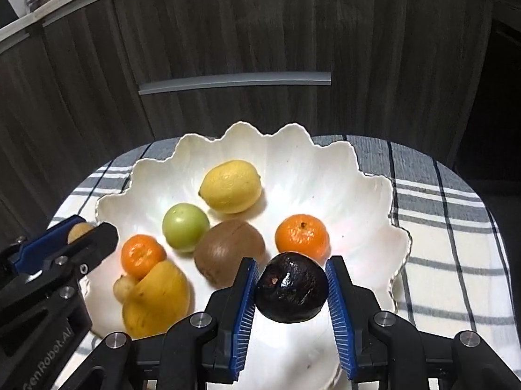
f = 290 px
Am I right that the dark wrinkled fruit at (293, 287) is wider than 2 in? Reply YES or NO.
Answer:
NO
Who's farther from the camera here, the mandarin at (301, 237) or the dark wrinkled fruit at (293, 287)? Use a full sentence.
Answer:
Between the dark wrinkled fruit at (293, 287) and the mandarin at (301, 237), the one that lies farther from the camera is the mandarin.
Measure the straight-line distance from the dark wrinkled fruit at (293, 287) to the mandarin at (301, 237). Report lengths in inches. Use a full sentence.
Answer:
The Euclidean distance from the dark wrinkled fruit at (293, 287) to the mandarin at (301, 237) measures 5.3 in.
